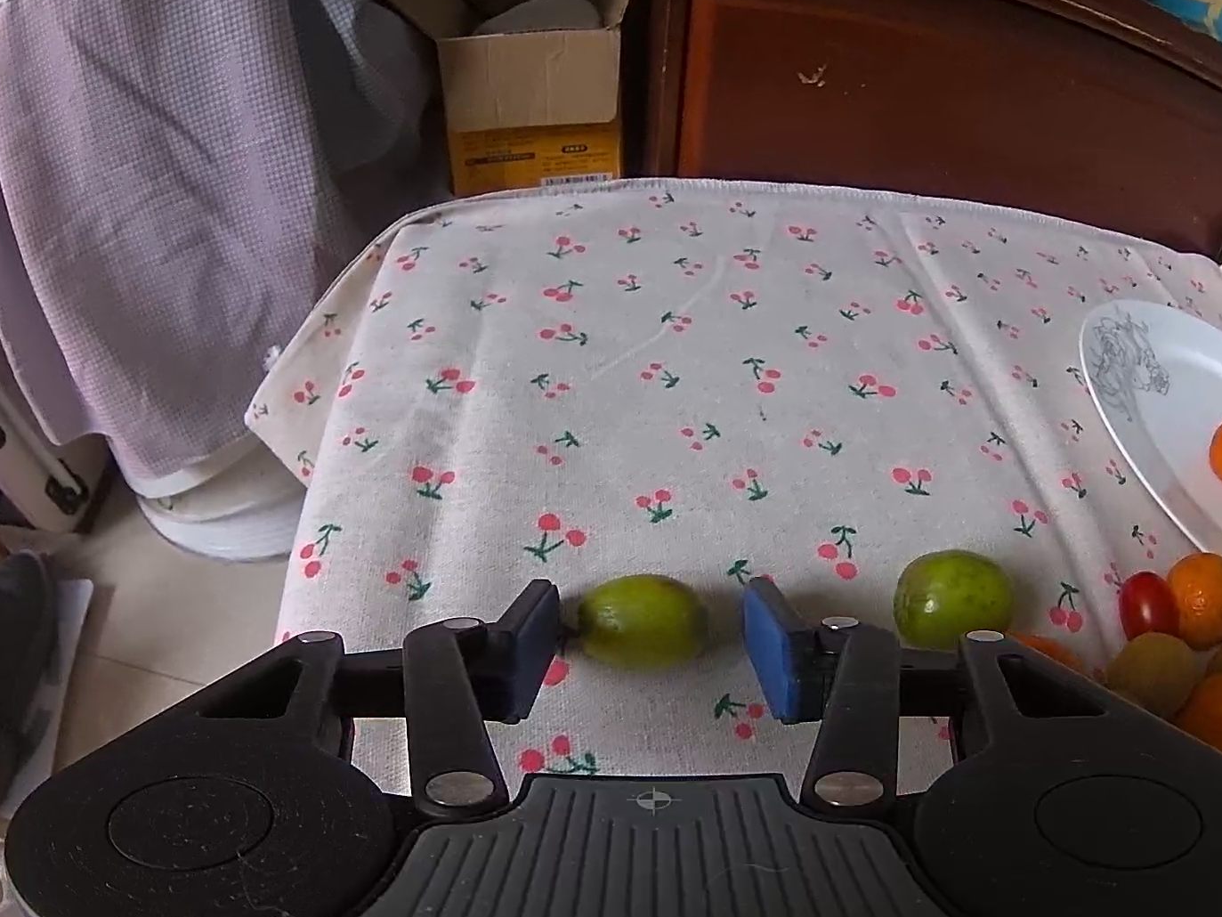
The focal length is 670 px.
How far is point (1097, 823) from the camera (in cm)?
4.7
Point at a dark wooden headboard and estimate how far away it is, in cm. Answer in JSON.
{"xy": [949, 68], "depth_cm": 29.2}
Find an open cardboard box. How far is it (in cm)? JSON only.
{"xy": [531, 85], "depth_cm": 40.6}
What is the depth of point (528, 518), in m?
0.19
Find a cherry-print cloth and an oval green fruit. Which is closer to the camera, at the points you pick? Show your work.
Cherry-print cloth: pixel (655, 371), depth ≈ 24.0 cm
Oval green fruit: pixel (643, 617), depth ≈ 15.1 cm
Compare the depths: 15.1 < 24.0
Closer to the camera: oval green fruit
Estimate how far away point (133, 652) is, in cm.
44.6
